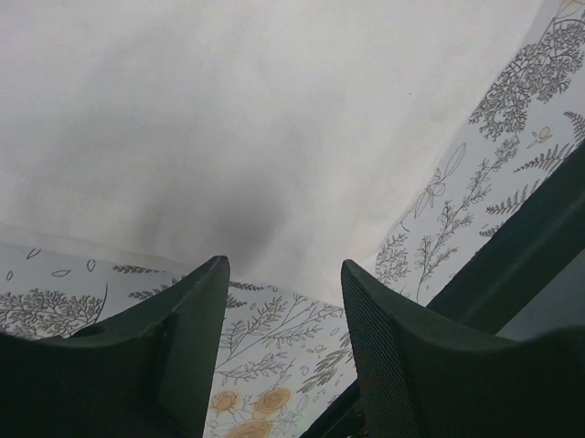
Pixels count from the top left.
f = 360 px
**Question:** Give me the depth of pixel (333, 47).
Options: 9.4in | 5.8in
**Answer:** 5.8in

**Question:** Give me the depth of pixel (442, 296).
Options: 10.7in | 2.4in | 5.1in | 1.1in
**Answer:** 10.7in

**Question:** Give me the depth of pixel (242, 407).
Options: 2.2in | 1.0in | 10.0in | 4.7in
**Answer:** 10.0in

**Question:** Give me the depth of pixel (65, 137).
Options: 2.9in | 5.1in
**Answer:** 5.1in

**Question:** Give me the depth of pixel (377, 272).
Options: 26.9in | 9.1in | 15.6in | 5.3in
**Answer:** 9.1in

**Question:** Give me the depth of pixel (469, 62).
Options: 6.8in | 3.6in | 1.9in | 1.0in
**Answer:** 6.8in

